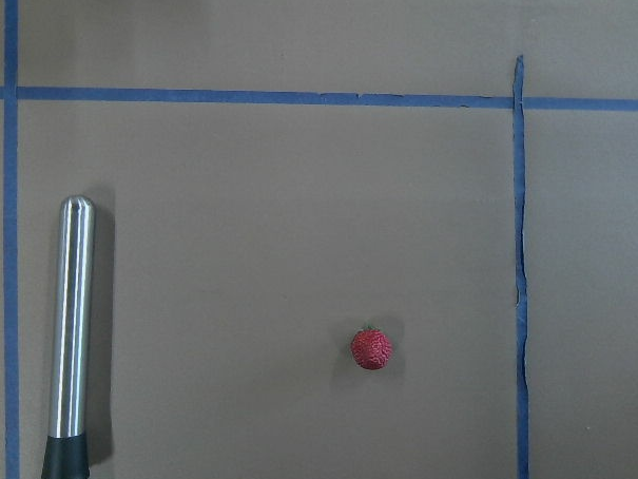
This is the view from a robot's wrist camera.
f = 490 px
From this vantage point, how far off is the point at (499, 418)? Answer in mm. Approx. 400 millimetres.
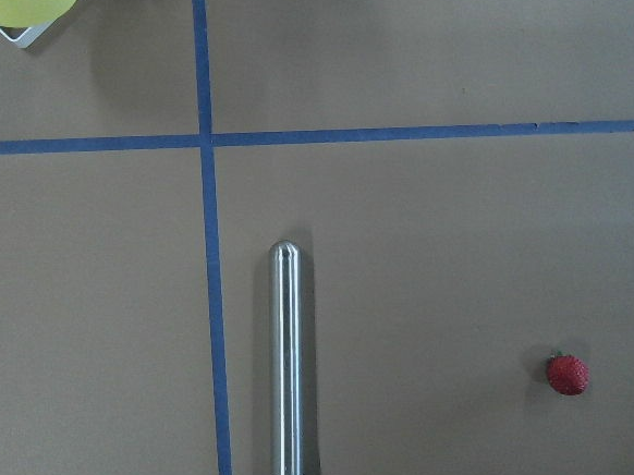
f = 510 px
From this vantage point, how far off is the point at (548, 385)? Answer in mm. Approx. 415 millimetres.
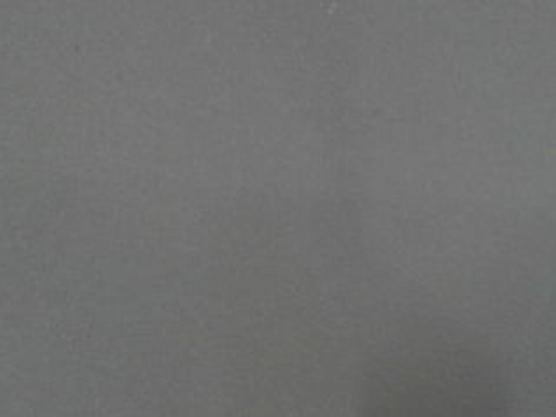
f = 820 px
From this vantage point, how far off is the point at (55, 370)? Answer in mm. Approx. 175 millimetres.
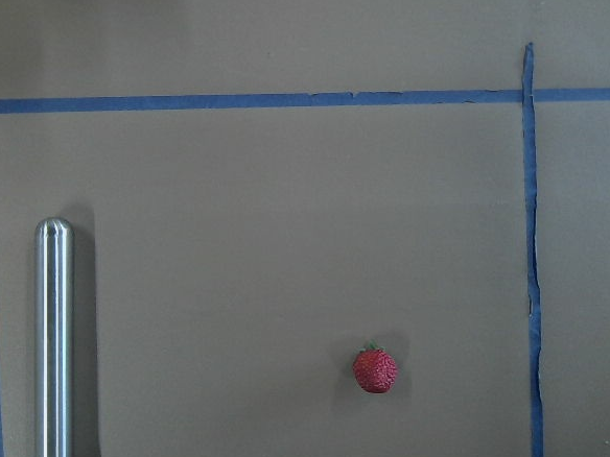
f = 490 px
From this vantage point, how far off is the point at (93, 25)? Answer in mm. Approx. 338 millimetres.
